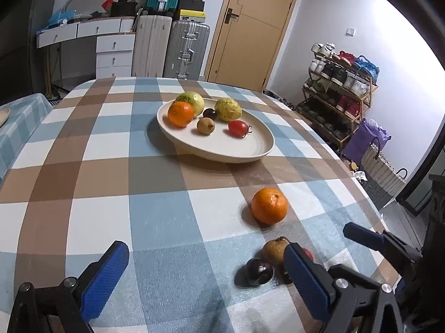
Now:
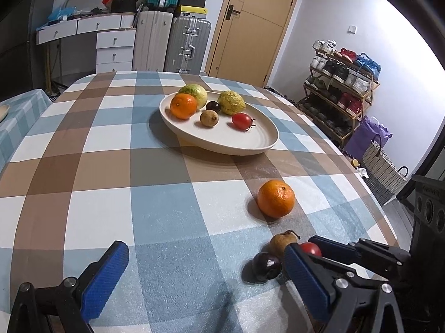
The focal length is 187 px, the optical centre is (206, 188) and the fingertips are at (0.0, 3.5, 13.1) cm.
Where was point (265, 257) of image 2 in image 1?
[257, 263]
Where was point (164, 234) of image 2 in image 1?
[160, 240]
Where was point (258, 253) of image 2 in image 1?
[250, 258]
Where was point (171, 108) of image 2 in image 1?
[168, 116]
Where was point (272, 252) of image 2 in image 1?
[264, 258]
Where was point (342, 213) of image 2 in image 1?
[337, 218]
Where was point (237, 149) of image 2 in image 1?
[233, 157]
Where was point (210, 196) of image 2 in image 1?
[205, 203]
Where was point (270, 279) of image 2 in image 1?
[262, 283]
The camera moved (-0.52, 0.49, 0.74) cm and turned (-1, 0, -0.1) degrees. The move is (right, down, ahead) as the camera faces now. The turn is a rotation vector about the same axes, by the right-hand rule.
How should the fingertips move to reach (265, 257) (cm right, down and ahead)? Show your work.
In image 1: (257, 263)
Lens distortion: small
With the camera's turn undone = (257, 263) rotated by (1, 0, 0.1) degrees = (257, 259)
Shift in x = 257 − 265 = -8 px, too small to triangulate
Depth by eye ≈ 13.9 cm
Right of the camera ≈ 4.8 cm
Down from the camera ≈ 5.6 cm
From the fingertips = (right, down, depth) − fingertips = (4.8, 5.6, 13.9) − (0.0, 3.5, 13.1) = (4.8, 2.1, 0.8) cm
Between the fingers? no
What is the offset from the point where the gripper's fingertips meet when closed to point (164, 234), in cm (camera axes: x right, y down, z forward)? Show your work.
In image 1: (160, 240)
Lens distortion: small
With the camera's turn undone = (160, 240) rotated by (1, 0, 0.1) degrees = (160, 236)
Shift in x = 160 − 164 = -4 px, too small to triangulate
Depth by eye ≈ 15.6 cm
Right of the camera ≈ -3.7 cm
Down from the camera ≈ 4.0 cm
From the fingertips = (right, down, depth) − fingertips = (-3.7, 4.0, 15.6) − (0.0, 3.5, 13.1) = (-3.7, 0.5, 2.5) cm
Between the fingers? no
